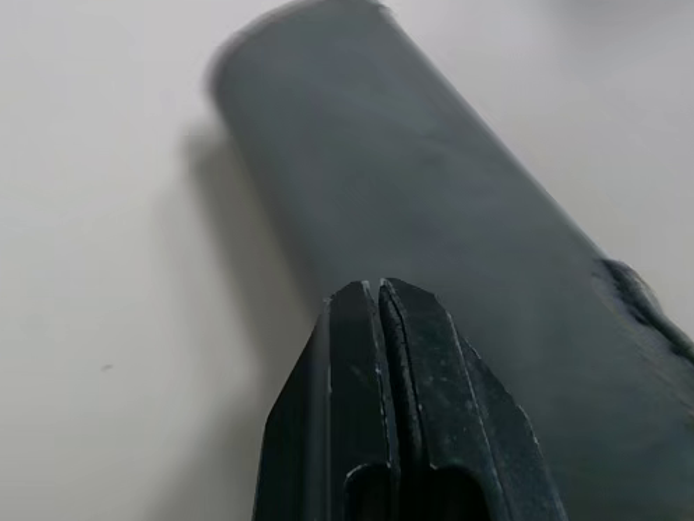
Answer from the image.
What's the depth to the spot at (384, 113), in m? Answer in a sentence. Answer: The distance between the lens and the spot at (384, 113) is 0.130 m.
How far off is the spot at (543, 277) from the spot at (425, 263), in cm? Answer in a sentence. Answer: The segment joining the spot at (425, 263) and the spot at (543, 277) has a length of 2.2 cm.
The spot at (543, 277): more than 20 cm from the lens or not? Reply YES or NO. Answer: NO
